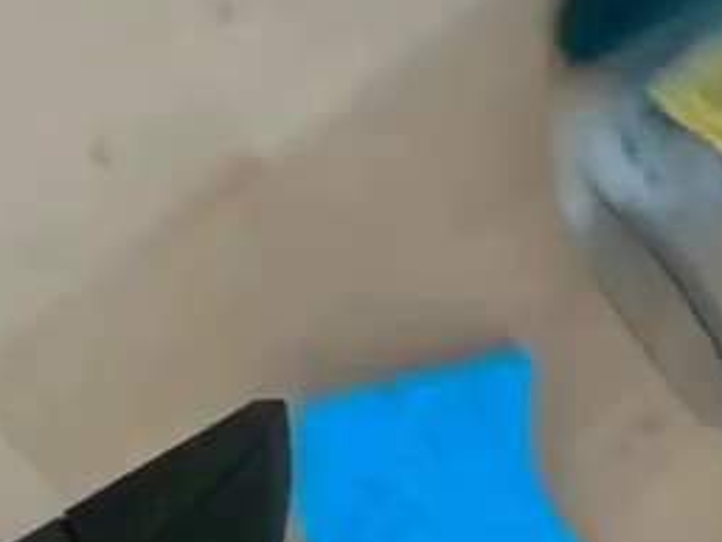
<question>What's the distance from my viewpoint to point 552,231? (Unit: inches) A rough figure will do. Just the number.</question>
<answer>10</answer>
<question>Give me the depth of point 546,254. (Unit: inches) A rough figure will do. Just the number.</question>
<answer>10</answer>
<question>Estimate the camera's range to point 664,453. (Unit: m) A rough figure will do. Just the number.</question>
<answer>0.27</answer>
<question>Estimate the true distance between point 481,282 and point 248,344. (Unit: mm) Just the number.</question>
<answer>68</answer>
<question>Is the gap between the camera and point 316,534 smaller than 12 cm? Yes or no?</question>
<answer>No</answer>
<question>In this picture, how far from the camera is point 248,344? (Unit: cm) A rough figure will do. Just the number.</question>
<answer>25</answer>
